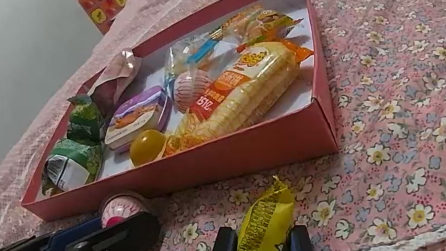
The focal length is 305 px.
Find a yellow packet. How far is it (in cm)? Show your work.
Pixel: (266, 229)
Edges: (239, 227), (283, 243)
Size in pixels = √((283 − 239)² + (243 − 227)²) = 47 px
Actual size ≈ 1.8 cm
Depth = focal length × actual size / size in pixels = 305 × 1.8 / 47 = 11.7 cm
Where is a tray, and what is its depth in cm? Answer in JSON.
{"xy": [322, 103], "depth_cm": 12.1}
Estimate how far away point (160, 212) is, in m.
0.169
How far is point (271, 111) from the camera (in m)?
0.168
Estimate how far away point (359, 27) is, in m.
0.181
